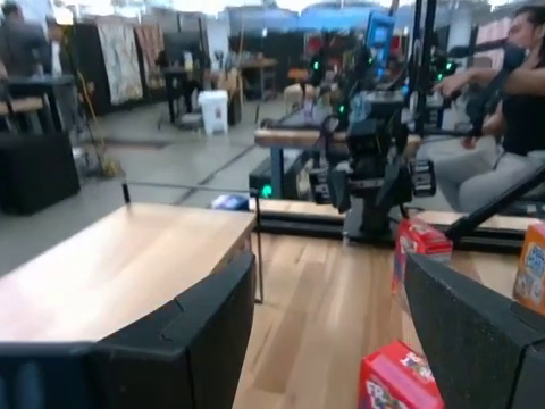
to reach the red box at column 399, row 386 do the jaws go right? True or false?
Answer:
true
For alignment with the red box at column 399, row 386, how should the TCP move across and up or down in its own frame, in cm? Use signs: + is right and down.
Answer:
(6.1, 16.1)
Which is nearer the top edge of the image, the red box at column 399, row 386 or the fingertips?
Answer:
the fingertips
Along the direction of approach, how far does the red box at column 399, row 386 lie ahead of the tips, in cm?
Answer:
11.2
